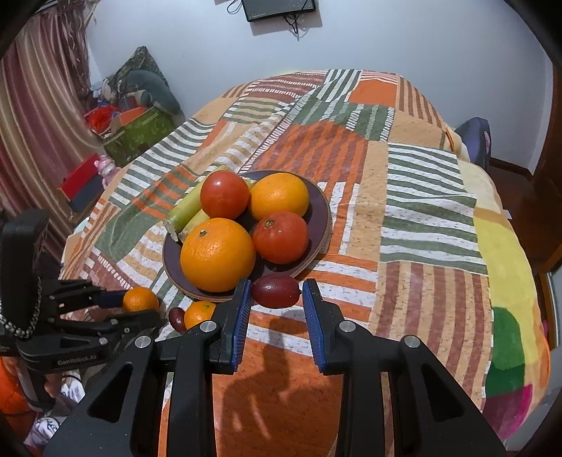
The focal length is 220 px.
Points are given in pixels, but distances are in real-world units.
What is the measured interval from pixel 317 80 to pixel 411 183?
0.476 meters

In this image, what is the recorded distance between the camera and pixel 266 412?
4.36 inches

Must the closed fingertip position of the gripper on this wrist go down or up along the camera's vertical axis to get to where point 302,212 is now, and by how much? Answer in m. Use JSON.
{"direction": "up", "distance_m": 0.057}

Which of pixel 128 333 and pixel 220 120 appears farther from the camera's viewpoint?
pixel 220 120

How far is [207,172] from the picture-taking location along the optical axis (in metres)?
0.326

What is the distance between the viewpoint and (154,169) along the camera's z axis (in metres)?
0.400

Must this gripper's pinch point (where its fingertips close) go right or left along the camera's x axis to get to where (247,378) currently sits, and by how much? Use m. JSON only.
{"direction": "left", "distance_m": 0.021}

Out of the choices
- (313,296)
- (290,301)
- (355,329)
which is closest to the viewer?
(355,329)

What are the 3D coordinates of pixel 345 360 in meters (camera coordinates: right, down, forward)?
(0.025, 0.046, 0.066)

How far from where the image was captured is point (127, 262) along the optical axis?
0.818ft

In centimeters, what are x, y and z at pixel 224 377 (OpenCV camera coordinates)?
(-3.8, 10.9, 13.5)

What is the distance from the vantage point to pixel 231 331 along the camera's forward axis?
76 mm

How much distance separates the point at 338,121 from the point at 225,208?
305 mm

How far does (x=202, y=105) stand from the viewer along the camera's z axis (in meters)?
1.380

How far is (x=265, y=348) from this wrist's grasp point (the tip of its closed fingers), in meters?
0.058

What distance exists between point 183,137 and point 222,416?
53.2cm

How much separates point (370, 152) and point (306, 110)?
0.216 metres

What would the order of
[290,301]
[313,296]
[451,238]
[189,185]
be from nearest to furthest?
1. [313,296]
2. [290,301]
3. [451,238]
4. [189,185]

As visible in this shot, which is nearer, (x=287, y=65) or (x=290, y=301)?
(x=290, y=301)

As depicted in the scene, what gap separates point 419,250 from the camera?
186 mm

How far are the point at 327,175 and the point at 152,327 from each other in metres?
0.271

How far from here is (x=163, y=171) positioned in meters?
0.400

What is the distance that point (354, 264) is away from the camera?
188 mm

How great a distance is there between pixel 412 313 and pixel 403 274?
38 mm

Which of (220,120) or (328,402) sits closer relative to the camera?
(328,402)

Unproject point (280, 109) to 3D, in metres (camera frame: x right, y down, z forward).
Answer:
(0.014, -0.306, 0.476)

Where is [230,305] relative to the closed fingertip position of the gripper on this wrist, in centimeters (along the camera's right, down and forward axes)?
(-2.1, -0.4, -3.6)
